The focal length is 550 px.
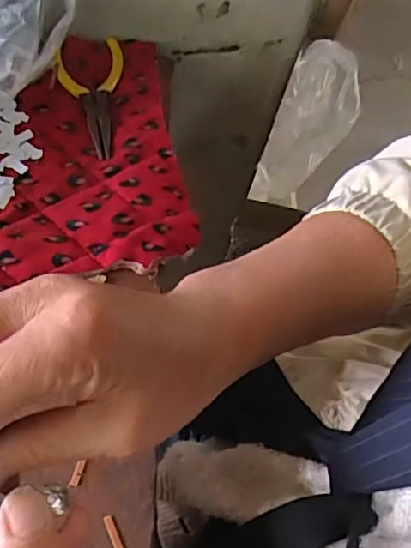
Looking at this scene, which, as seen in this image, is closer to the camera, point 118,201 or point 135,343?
point 135,343

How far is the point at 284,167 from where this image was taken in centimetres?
115.9

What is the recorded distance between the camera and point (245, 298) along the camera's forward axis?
0.852 ft

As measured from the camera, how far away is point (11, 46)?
14.32 inches

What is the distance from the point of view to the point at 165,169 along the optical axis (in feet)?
1.32

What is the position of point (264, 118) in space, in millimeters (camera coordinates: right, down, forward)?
(50, -141, 557)

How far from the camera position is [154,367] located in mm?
207

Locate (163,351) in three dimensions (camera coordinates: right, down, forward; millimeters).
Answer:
(-17, 31, 213)

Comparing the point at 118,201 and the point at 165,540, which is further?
the point at 165,540

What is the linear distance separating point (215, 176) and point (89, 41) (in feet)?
0.71

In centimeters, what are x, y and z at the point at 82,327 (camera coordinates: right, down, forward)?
(-4.1, 1.8, 17.5)

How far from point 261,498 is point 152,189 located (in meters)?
0.22

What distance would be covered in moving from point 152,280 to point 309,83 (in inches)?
30.26

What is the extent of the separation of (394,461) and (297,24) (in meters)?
0.36

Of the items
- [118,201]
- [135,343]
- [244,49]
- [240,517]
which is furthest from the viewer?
[244,49]

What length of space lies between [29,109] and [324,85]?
2.486 feet

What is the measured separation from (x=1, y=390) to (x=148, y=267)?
0.20 m

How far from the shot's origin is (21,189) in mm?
371

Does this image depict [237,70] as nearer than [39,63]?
No

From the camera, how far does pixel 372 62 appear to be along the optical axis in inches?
62.19

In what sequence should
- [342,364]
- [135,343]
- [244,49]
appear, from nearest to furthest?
[135,343] < [342,364] < [244,49]

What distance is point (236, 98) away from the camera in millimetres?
528

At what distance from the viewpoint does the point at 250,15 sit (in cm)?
45.9
